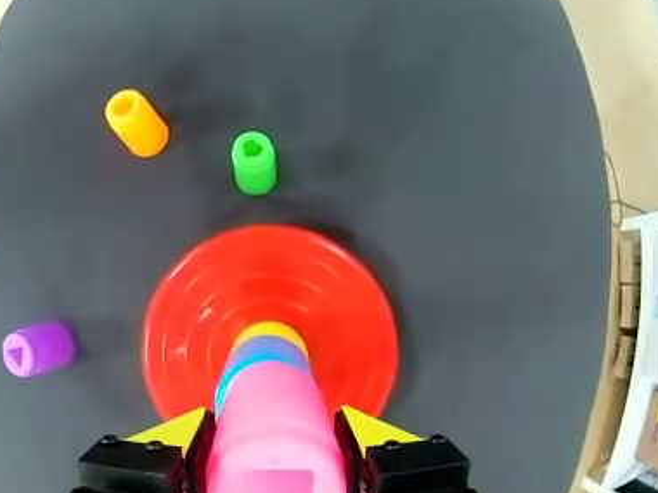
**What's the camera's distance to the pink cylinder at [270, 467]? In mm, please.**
The camera is 68 mm from the pink cylinder at [270, 467].

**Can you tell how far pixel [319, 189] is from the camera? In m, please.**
I'd say 0.258 m.

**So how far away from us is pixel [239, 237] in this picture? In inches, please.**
I'd estimate 8.9 in.

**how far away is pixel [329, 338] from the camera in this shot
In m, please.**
0.225 m or so.

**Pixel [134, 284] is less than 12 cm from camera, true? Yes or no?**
no

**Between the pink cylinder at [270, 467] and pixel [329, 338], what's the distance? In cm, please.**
Looks like 15.8 cm.

